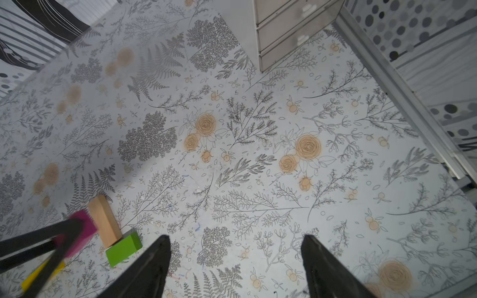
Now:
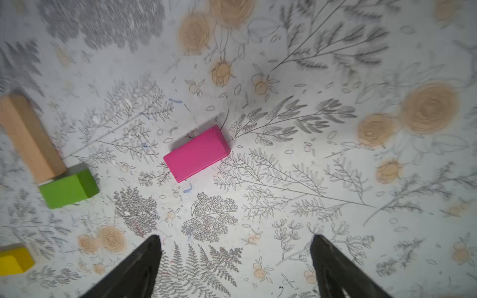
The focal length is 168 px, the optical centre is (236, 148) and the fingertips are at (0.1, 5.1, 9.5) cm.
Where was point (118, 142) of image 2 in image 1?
[155, 208]
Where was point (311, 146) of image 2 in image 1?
[260, 181]
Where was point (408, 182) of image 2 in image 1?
[318, 186]
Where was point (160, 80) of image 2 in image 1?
[176, 167]
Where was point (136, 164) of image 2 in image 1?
[165, 219]
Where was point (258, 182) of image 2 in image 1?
[237, 210]
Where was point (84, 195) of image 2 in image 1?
[134, 248]
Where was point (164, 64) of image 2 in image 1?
[178, 159]
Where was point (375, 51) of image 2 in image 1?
[272, 129]
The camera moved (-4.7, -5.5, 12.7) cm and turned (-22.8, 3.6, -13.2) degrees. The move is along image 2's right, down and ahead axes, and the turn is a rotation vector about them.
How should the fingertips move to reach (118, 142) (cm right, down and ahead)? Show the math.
Same point in image 1: (155, 208)
Lens distortion: small
Without the rotation = (155, 208) rotated by (22.8, -3.6, 13.2) degrees = (141, 119)
Parallax in x = 141 − 118 = 23 px
Pixels from centre = 141 − 236 = -95 px
Depth = (focal length × move right − pixels from centre × move ahead) ÷ parallax = (168 × (-4.7) − (-95) × 12.7) ÷ 23 = (-789.6 − (-1206.5)) ÷ 23 = 416.9 ÷ 23 = 18.1 cm
Right of the camera = (x − centre x) × depth ÷ focal length = (118 − 236) × 18.1 ÷ 168 = -12.7 cm
Down from the camera = (y − centre y) × depth ÷ focal length = (142 − 148) × 18.1 ÷ 168 = -0.6 cm
From the fingertips = (right, down, depth) − fingertips = (-12.7, -0.6, 18.1) − (0.1, 5.1, 9.5) = (-12.8, -5.7, 8.6) cm
Between the fingers? no
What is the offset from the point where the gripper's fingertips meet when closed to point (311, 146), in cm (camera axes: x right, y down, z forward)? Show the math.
Same point in image 1: (260, 181)
Lens distortion: small
Without the rotation = (260, 181) rotated by (22.8, -3.6, 13.2) degrees = (249, 117)
Parallax in x = 249 − 311 = -62 px
Pixels from centre = 249 − 236 = 13 px
Depth = (focal length × move right − pixels from centre × move ahead) ÷ parallax = (168 × (-4.7) − 13 × 12.7) ÷ (-62) = (-789.6 − 165.1) ÷ (-62) = -954.7 ÷ (-62) = 15.4 cm
Right of the camera = (x − centre x) × depth ÷ focal length = (311 − 236) × 15.4 ÷ 168 = 6.9 cm
Down from the camera = (y − centre y) × depth ÷ focal length = (146 − 148) × 15.4 ÷ 168 = -0.2 cm
From the fingertips = (right, down, depth) − fingertips = (6.9, -0.2, 15.4) − (0.1, 5.1, 9.5) = (6.8, -5.3, 5.9) cm
Between the fingers? no
